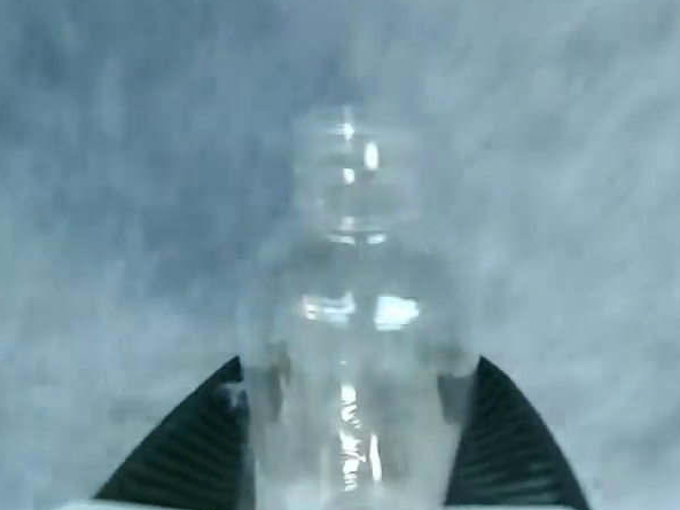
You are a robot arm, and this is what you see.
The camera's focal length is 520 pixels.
- Figure out whether point (81,486) or point (323,34) is nearer the camera.
- Point (323,34)
- Measure point (219,156) to point (323,34), straight line.
- 0.032 metres
- depth of point (219,156)
- 0.106 metres
- How far is point (671,415) away from point (354,56)?
- 0.113 metres
- Point (671,415) or point (547,124): which one is nearer the camera?
- Point (547,124)
- So how far away from us is point (354,56) in this picture?
- 0.094 metres
